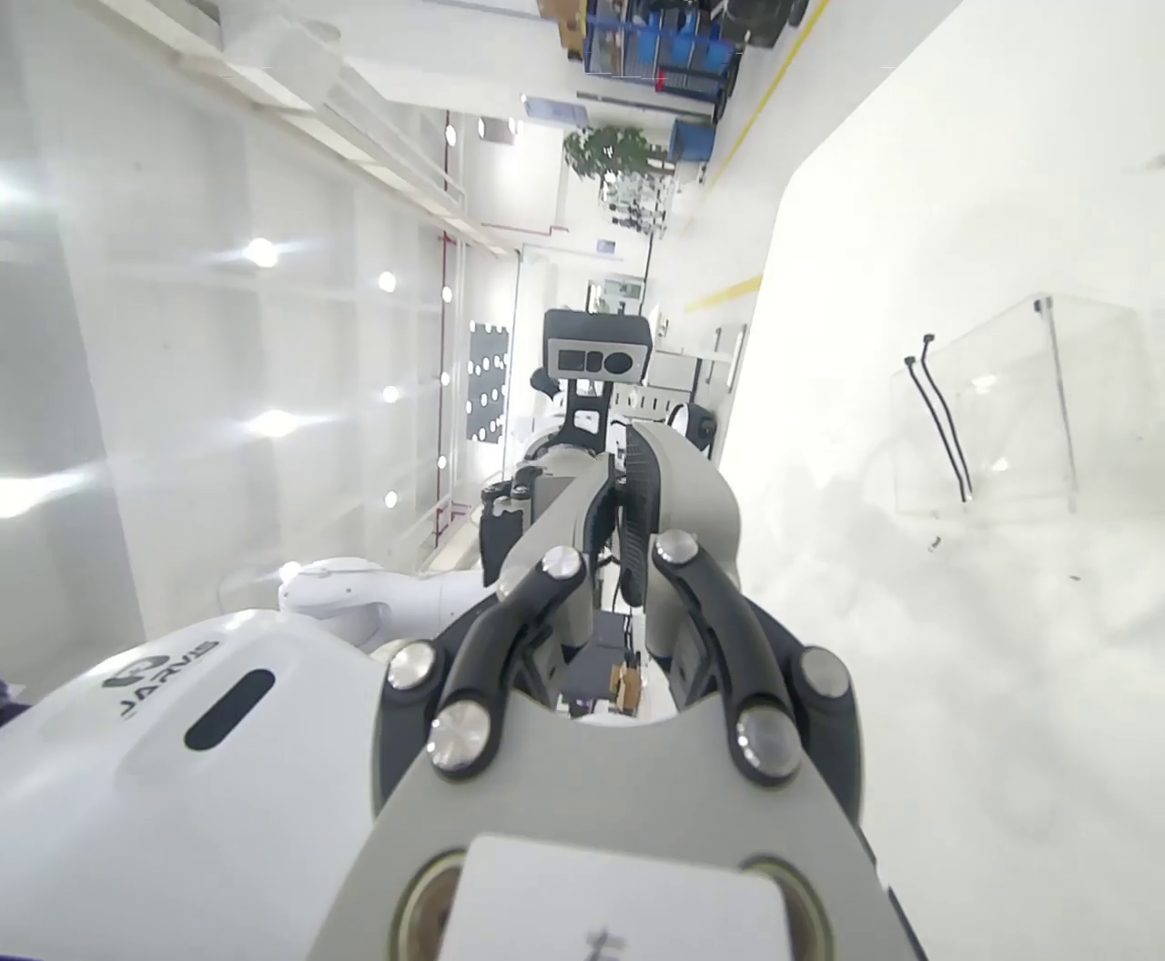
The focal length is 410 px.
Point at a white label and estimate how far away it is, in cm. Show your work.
Location: (528, 899)
Edges: (456, 898), (781, 898)
Size in pixels = 781 - 456 = 325 px
Physical size ≈ 3.5 cm
Distance from the camera = focal length · physical size / size in pixels = 410 · 3.5 / 325 = 4.4 cm
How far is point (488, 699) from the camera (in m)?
0.063
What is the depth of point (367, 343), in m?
5.413
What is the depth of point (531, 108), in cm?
442.4
